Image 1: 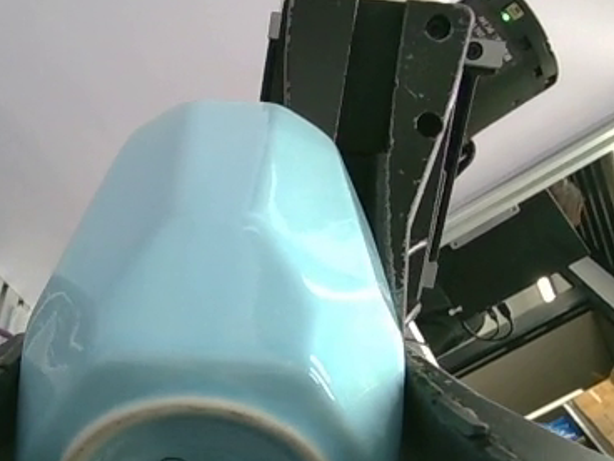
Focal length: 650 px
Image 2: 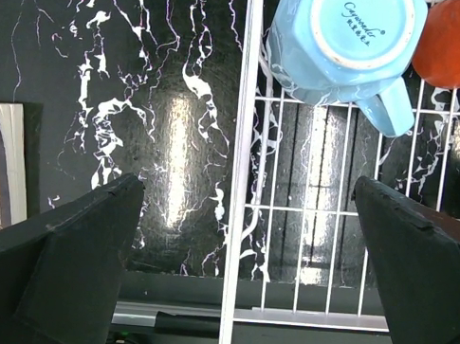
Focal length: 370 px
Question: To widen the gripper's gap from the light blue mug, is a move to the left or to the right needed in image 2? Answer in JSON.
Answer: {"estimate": "left"}

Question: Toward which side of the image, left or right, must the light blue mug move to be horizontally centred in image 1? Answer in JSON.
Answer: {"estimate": "right"}

